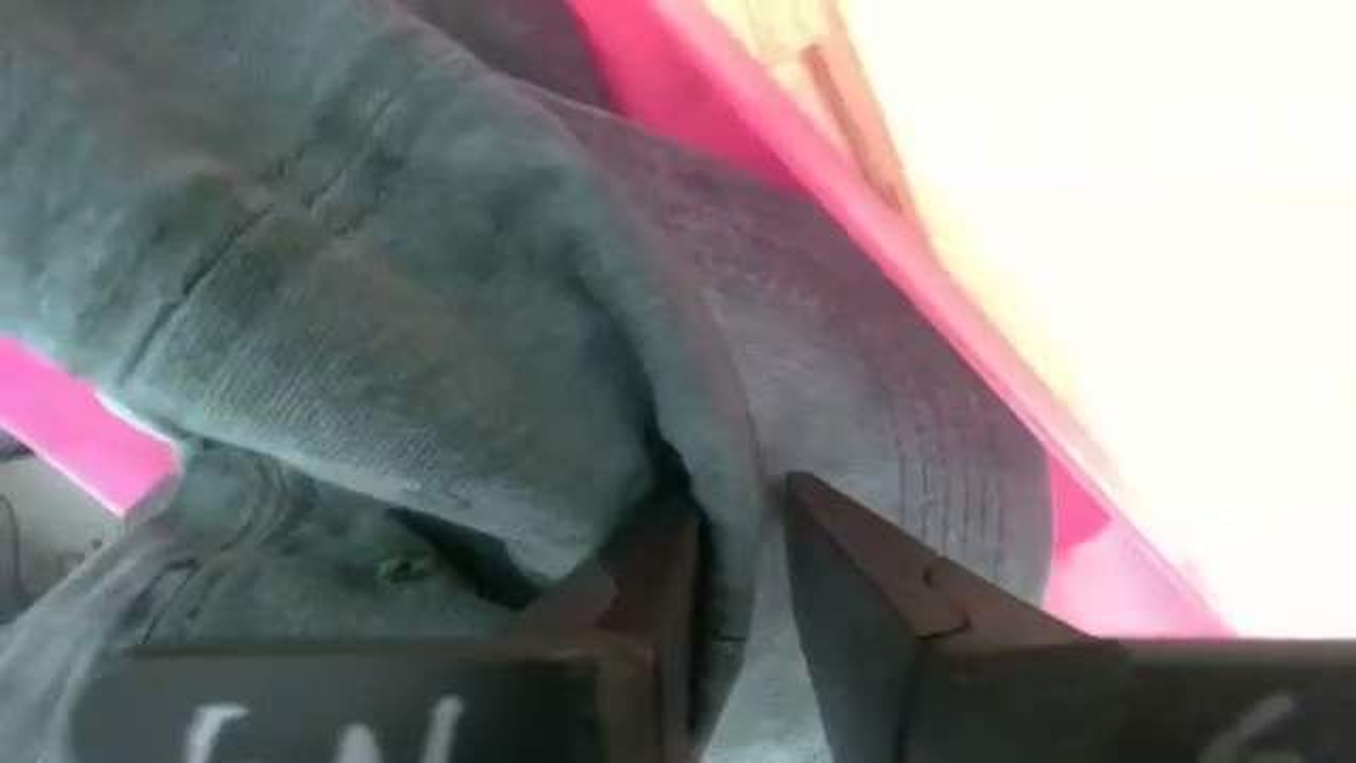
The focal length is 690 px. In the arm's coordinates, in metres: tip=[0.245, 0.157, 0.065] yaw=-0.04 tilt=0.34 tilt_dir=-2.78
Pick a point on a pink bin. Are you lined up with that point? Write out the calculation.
Pink bin: pixel (700, 85)
Where the gripper would land: (747, 508)
Gap right in the picture ≈ -0.030 m
Gap up in the picture ≈ 0.057 m
Picture right, in the arm's axes = (cos(yaw), sin(yaw)) = (cos(-0.04), sin(-0.04)) = (0.999, -0.040)
Picture up, in the arm's axes = (-sin(yaw), cos(yaw)) = (0.040, 0.999)
Move = gap right × picture right + gap up × picture up = -0.030 × (0.999, -0.040) + 0.057 × (0.040, 0.999) = (-0.028, 0.058) m
New position = tip + move = (0.245, 0.157) + (-0.028, 0.058) = (0.217, 0.215) m
Length of the move = √((-0.028)² + 0.058²) = 0.064 m
Lined up (within 0.02 m)? 0.064 ≥ 0.02, so no
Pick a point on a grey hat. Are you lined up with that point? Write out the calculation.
Grey hat: pixel (359, 276)
Where the gripper would land: (747, 508)
Gap right in the picture ≈ -0.051 m
Gap up in the picture ≈ 0.039 m
Picture right, in the arm's axes = (cos(yaw), sin(yaw)) = (cos(-0.04), sin(-0.04)) = (0.999, -0.040)
Picture up, in the arm's axes = (-sin(yaw), cos(yaw)) = (0.040, 0.999)
Move = gap right × picture right + gap up × picture up = -0.051 × (0.999, -0.040) + 0.039 × (0.040, 0.999) = (-0.049, 0.041) m
New position = tip + move = (0.245, 0.157) + (-0.049, 0.041) = (0.196, 0.198) m
Length of the move = √((-0.049)² + 0.041²) = 0.064 m
Lined up (within 0.02 m)? 0.064 ≥ 0.02, so no
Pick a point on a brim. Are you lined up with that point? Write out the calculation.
Brim: pixel (912, 422)
Where the gripper would land: (747, 508)
Gap right in the picture ≈ 0.024 m
Gap up in the picture ≈ -0.004 m
Picture right, in the arm's axes = (cos(yaw), sin(yaw)) = (cos(-0.04), sin(-0.04)) = (0.999, -0.040)
Picture up, in the arm's axes = (-sin(yaw), cos(yaw)) = (0.040, 0.999)
Move = gap right × picture right + gap up × picture up = 0.024 × (0.999, -0.040) + (-0.004) × (0.040, 0.999) = (0.024, -0.005) m
New position = tip + move = (0.245, 0.157) + (0.024, -0.005) = (0.269, 0.152) m
Length of the move = √(0.024² + (-0.005)²) = 0.025 m
Lined up (within 0.02 m)? 0.025 ≥ 0.02, so no
